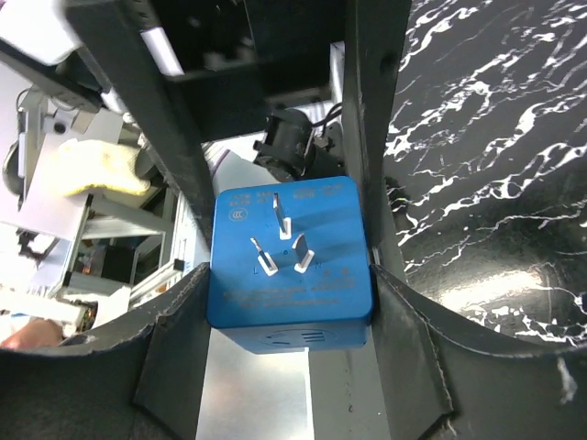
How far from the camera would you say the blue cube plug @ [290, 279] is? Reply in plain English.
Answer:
The range from the camera to the blue cube plug @ [290, 279] is 0.128 metres.
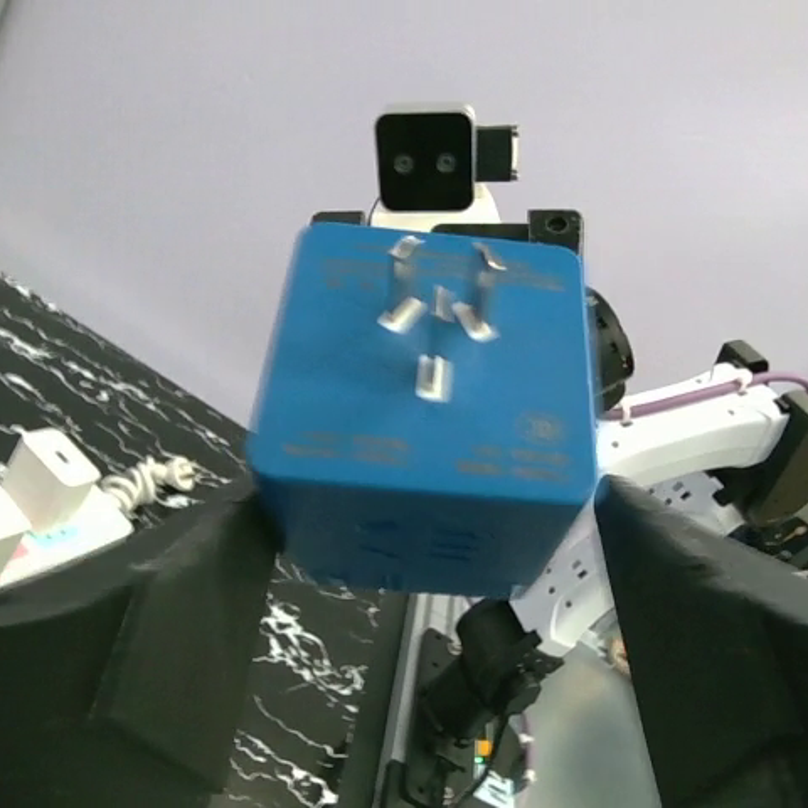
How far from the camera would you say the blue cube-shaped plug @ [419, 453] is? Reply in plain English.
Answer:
The range from the camera to the blue cube-shaped plug @ [419, 453] is 0.112 metres.
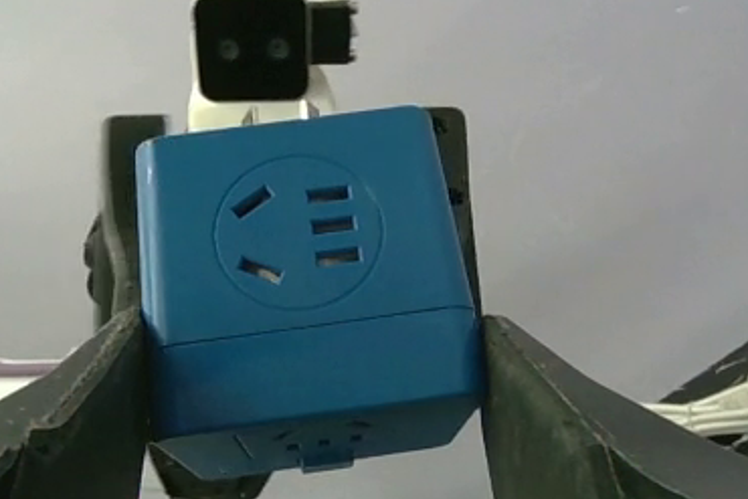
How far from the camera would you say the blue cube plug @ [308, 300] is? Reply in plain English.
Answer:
The range from the camera to the blue cube plug @ [308, 300] is 0.137 metres.
